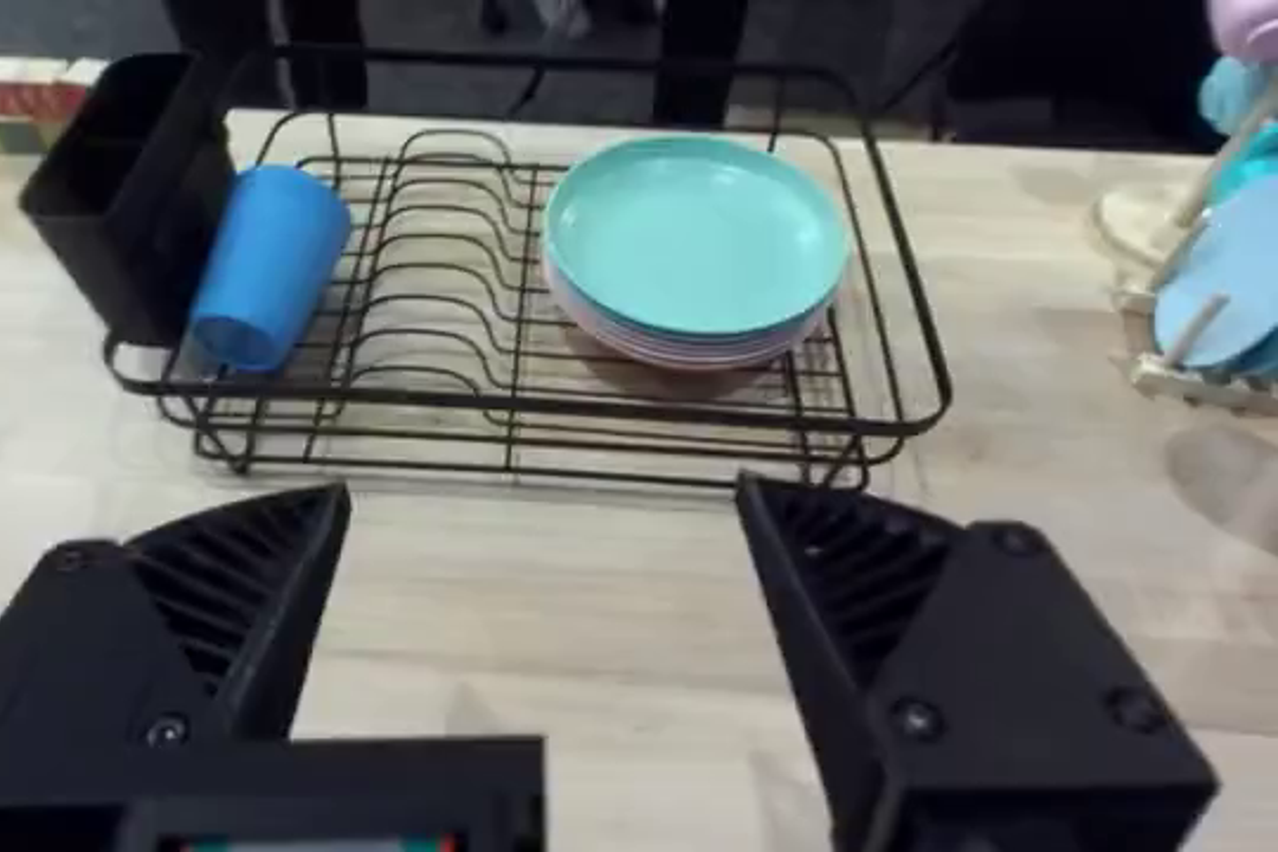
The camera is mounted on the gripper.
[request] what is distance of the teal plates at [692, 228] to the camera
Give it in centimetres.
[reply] ~53.5cm
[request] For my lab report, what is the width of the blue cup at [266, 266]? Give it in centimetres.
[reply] ~6.0cm
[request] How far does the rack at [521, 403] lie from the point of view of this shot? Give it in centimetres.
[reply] ~39.4cm
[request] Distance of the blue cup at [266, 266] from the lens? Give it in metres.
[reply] ~0.471m
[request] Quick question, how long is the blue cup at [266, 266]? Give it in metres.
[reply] ~0.119m
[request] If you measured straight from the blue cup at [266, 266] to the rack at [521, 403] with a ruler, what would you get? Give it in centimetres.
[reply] ~17.6cm
